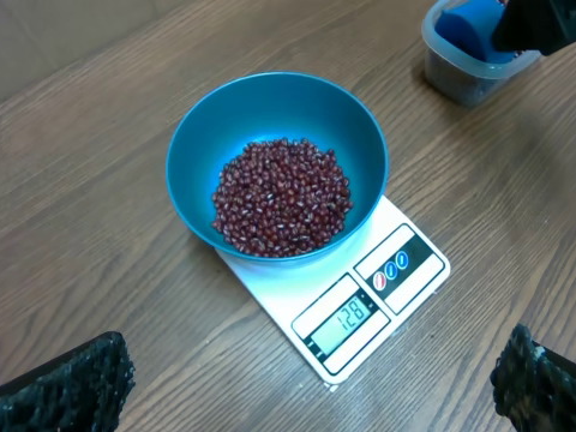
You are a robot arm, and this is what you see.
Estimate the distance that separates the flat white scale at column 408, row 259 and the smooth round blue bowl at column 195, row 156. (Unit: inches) 8.1 in
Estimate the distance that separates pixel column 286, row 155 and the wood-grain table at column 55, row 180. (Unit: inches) 9.7 in
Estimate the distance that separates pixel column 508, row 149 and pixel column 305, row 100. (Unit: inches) 9.3 in
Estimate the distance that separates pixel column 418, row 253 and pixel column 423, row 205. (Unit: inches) 2.5 in
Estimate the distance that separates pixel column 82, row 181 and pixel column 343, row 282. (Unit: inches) 11.3 in
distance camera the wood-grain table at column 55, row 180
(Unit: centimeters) 42.1 cm
